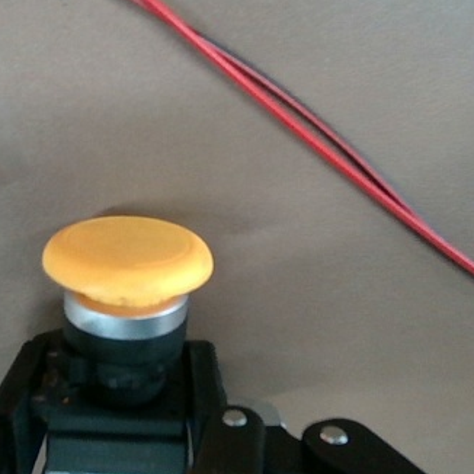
Along whichever side is longest, how long is the yellow button at pixel x=122, y=262 (mm)? No need to be exact. Digits only.
39
Tell me how far into the scene the yellow button at pixel x=122, y=262 sits, measured from the camera. Measure in mm. No need to be exact. Digits only.
126
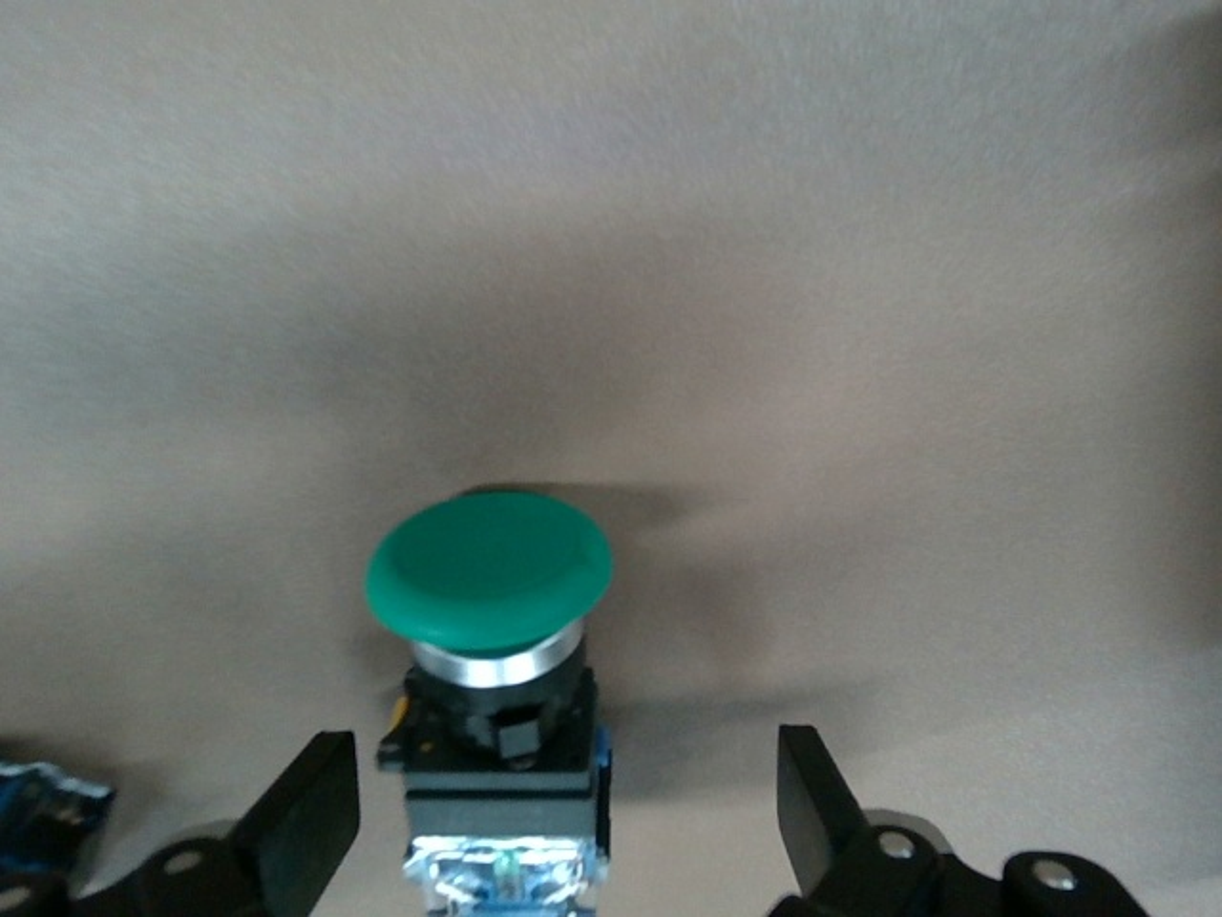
Tell me how far into the scene the green button at pixel x=485, y=572 sits, measured from the camera. Measure in mm. No need to be exact. Digits only.
115
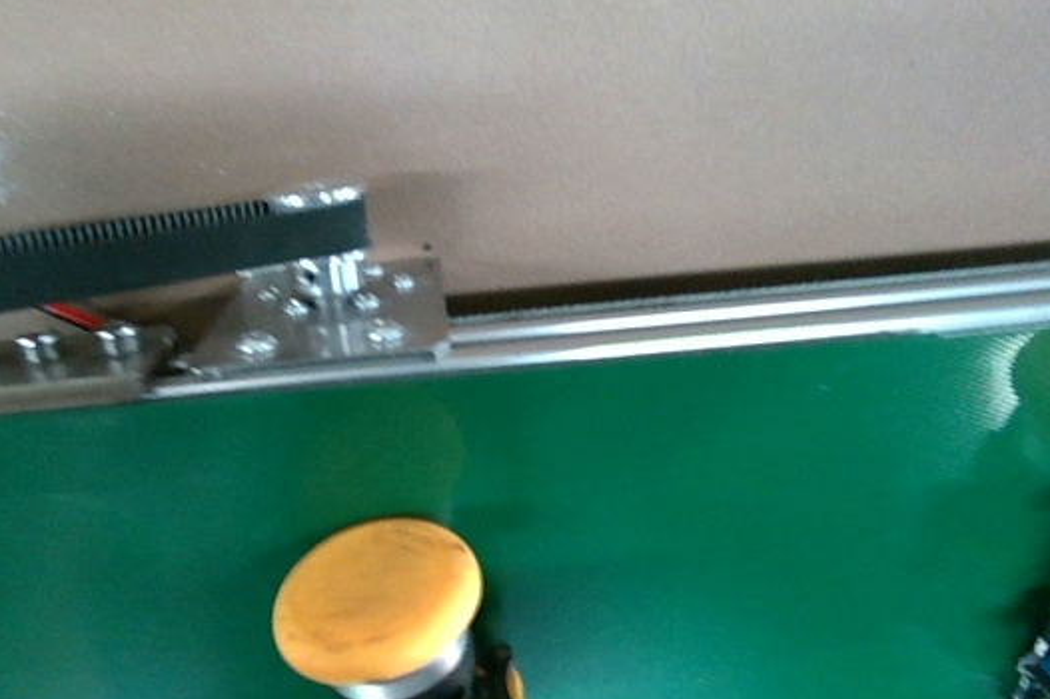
Tell me how far into the scene the yellow button at pixel x=388, y=592 sits, measured from the camera. Measure in mm. No need to be exact. Digits only.
149
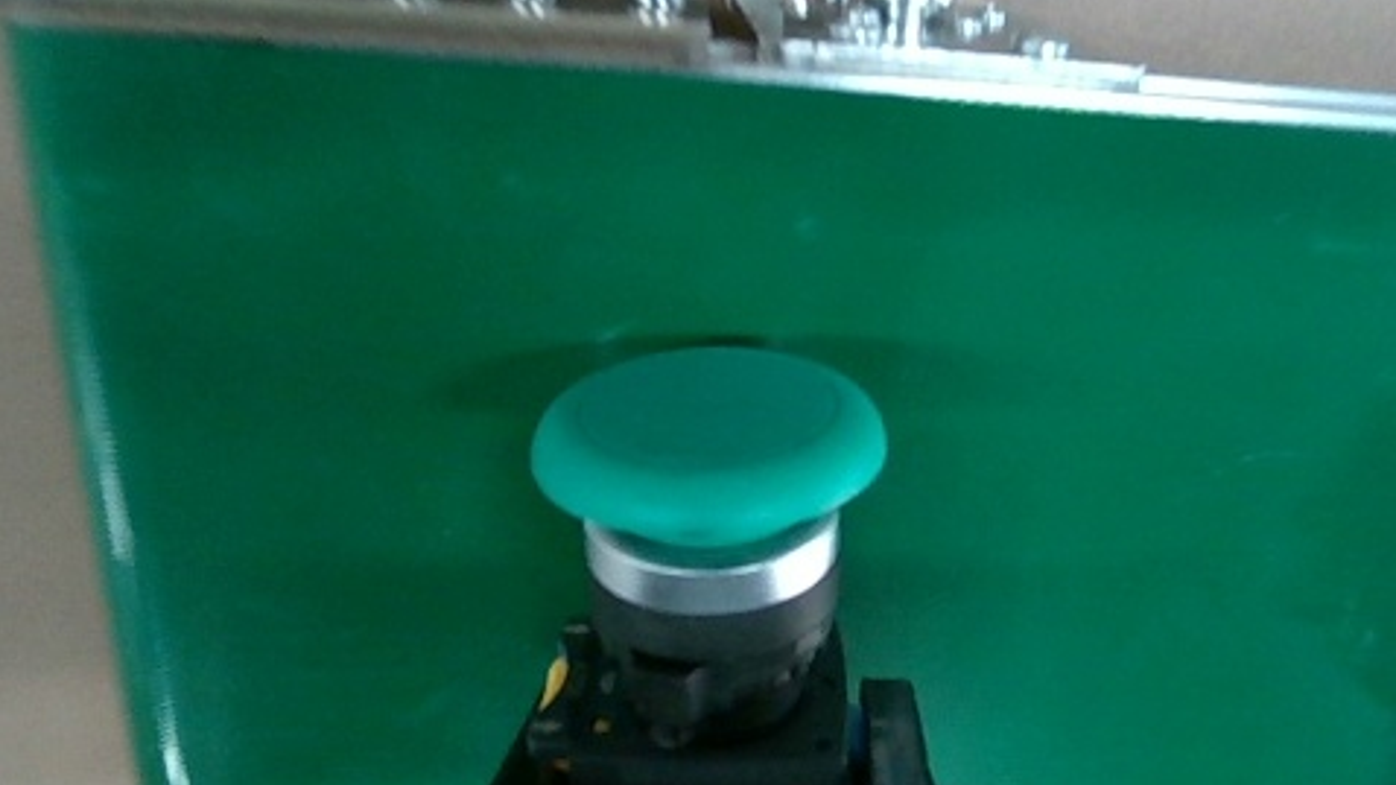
Tell me how far into the scene the green-capped button at pixel x=708, y=450 sits, measured from the camera. Measure in mm. No need to be exact. Digits only.
127
